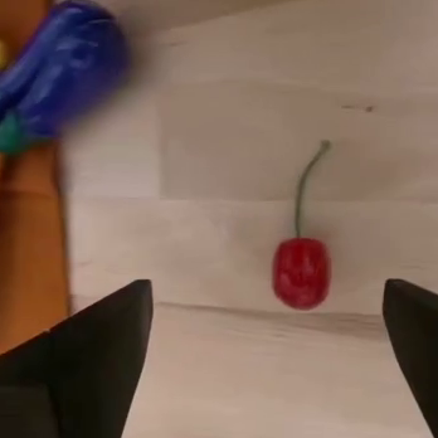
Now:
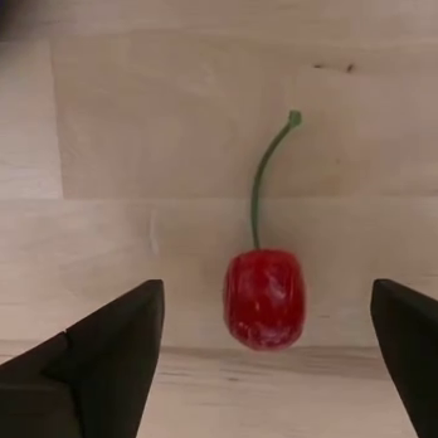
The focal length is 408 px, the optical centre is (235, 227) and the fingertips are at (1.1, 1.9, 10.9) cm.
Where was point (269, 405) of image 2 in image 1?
[304, 358]
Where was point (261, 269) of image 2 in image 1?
[299, 252]
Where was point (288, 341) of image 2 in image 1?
[316, 305]
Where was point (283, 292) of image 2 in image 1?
[313, 269]
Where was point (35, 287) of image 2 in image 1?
[139, 259]
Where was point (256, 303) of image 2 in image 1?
[294, 276]
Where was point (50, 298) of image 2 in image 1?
[149, 267]
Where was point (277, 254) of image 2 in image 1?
[311, 242]
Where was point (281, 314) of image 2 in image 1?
[311, 284]
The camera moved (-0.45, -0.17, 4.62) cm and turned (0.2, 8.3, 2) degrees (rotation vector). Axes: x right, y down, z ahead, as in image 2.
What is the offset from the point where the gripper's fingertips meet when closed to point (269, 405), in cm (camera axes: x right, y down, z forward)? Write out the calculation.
Same point in image 1: (304, 358)
Lens distortion: small
Corrected for the turn = (304, 358) rotated by (-0.2, -8.3, -2) degrees = (249, 356)
Parallax in y = 356 - 405 = -49 px
Pixels from centre = 356 - 227 = 129 px
Depth = (focal length * move down - pixels from centre * move ahead) / parallax = (408 * (-0.17) - 129 * 4.62) / (-49) = (-69.36 - 595.98) / (-49) = -665.34 / (-49) = 13.6 cm
Right of the camera = (x - centre x) * depth / focal length = (269 - 235) * 13.6 / 408 = 1.1 cm
Down from the camera = (y - centre y) * depth / focal length = (405 - 227) * 13.6 / 408 = 5.9 cm
From the fingertips = (right, down, depth) - fingertips = (1.1, 5.9, 13.6) - (1.1, 1.9, 10.9) = (0.0, 4.0, 2.7) cm
Between the fingers? no
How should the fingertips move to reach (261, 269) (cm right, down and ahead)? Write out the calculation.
Same point in image 1: (299, 252)
Lens distortion: small
Corrected for the turn = (299, 252) rotated by (-0.2, -8.3, -2) degrees = (240, 252)
Parallax in x = 240 - 261 = -21 px
Pixels from centre = 240 - 235 = 5 px
Depth = (focal length * move right - pixels from centre * move ahead) / parallax = (408 * (-0.45) - 5 * 4.62) / (-21) = (-183.6 - 23.1) / (-21) = -206.7 / (-21) = 9.8 cm
Right of the camera = (x - centre x) * depth / focal length = (261 - 235) * 9.8 / 408 = 0.6 cm
Down from the camera = (y - centre y) * depth / focal length = (269 - 227) * 9.8 / 408 = 1.0 cm
From the fingertips = (right, down, depth) - fingertips = (0.6, 1.0, 9.8) - (1.1, 1.9, 10.9) = (-0.5, -0.9, -1.1) cm
Between the fingers? maybe
